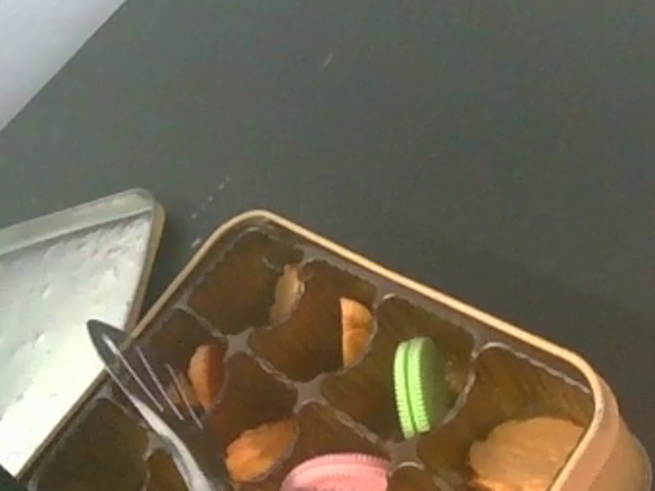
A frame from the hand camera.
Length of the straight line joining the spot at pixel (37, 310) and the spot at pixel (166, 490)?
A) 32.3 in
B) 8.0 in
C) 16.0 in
B
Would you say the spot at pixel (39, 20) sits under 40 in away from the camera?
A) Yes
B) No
A
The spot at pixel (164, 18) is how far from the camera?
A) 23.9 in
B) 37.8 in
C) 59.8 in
A
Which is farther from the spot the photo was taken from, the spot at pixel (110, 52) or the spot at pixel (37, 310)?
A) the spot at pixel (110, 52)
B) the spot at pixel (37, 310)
A
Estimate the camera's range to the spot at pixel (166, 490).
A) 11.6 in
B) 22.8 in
A
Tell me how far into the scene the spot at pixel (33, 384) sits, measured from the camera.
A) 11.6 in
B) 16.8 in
B
